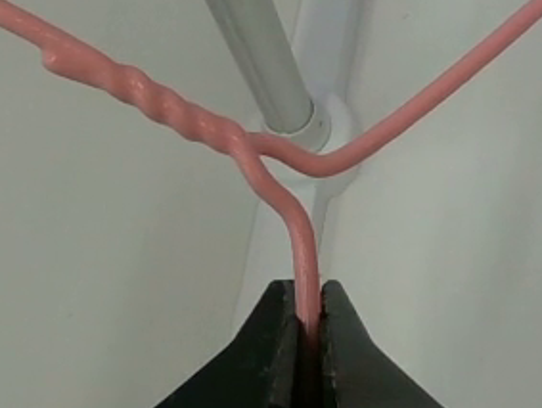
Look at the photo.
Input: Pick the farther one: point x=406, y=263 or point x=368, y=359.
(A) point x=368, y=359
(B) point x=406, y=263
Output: B
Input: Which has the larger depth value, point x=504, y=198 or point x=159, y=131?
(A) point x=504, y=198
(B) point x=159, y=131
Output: B
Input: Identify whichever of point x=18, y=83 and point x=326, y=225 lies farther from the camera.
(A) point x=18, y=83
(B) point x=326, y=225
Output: A
